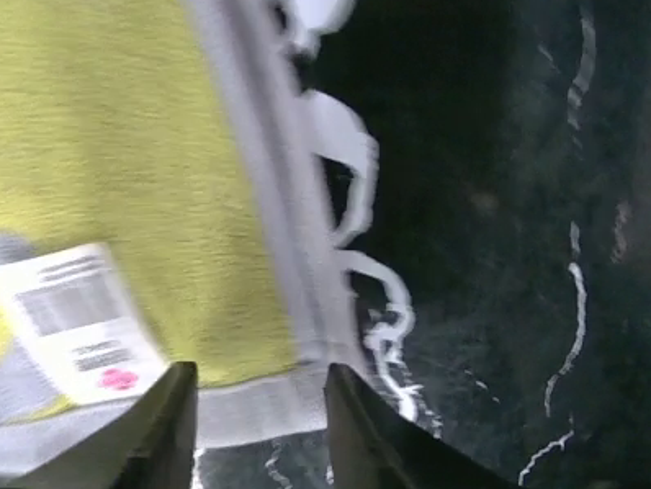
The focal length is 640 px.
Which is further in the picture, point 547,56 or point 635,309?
point 635,309

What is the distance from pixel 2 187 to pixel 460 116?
0.333 feet

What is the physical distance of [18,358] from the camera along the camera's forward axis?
159mm

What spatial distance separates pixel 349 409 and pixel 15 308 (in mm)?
90

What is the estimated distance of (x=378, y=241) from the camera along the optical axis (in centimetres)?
15.1

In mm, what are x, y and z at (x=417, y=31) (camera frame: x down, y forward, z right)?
(-42, 132, 18)

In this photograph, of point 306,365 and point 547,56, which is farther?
point 306,365

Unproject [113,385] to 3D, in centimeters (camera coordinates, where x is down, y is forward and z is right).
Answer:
(3.6, 16.0, -5.5)

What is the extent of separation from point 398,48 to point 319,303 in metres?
0.060

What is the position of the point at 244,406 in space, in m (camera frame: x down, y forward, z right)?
(0.042, 0.164, -0.021)

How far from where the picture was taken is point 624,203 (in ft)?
0.477

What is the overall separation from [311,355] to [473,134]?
6.5 cm

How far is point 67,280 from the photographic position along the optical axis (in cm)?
14.6

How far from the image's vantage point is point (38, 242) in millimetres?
143

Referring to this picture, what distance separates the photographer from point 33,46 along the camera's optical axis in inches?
5.11

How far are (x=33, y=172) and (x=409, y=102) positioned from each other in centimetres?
8.3

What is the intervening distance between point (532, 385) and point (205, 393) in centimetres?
8.4

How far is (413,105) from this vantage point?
5.42 inches

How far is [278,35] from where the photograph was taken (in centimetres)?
13.2

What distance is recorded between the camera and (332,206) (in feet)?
0.485

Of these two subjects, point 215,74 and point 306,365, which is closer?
point 215,74
